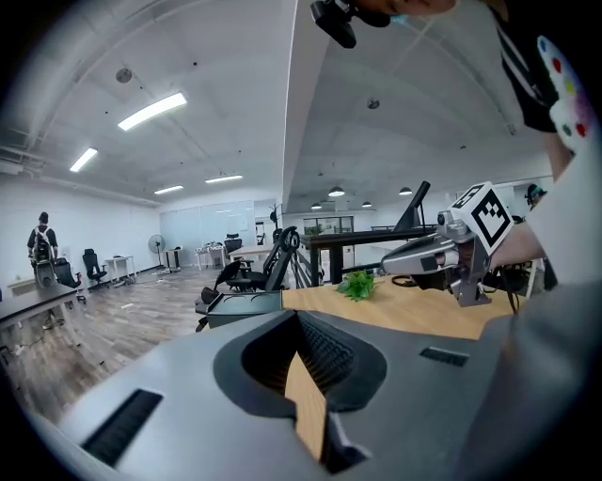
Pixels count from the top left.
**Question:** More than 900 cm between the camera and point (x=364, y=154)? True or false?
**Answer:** False.

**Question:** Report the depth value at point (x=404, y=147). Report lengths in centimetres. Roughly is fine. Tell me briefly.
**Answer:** Looking through the camera, point (x=404, y=147) is about 359 cm away.

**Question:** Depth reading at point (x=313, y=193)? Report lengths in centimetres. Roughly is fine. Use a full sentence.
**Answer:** The distance between the camera and point (x=313, y=193) comes out to 679 cm.

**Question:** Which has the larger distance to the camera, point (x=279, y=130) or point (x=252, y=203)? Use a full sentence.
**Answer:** Of point (x=279, y=130) and point (x=252, y=203), the more remote from the camera is point (x=252, y=203).

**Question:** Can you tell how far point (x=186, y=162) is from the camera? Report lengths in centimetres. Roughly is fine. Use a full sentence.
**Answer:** From the viewpoint of this photo, point (x=186, y=162) is 372 cm away.

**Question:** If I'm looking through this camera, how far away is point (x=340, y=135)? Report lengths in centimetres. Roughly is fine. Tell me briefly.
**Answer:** The depth of point (x=340, y=135) is 345 cm.

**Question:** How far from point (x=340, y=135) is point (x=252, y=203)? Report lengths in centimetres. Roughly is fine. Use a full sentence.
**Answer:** A straight line from point (x=252, y=203) to point (x=340, y=135) would be 398 cm long.

